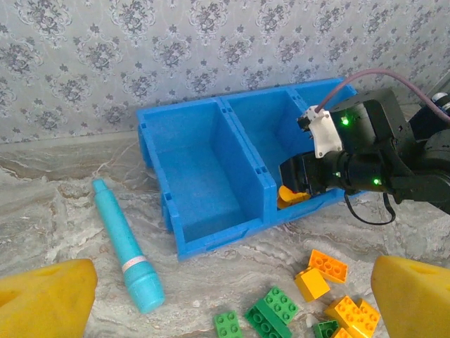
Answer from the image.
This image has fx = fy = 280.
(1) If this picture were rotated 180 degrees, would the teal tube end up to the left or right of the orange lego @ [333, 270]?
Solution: right
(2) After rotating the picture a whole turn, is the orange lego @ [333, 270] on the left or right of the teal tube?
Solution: right
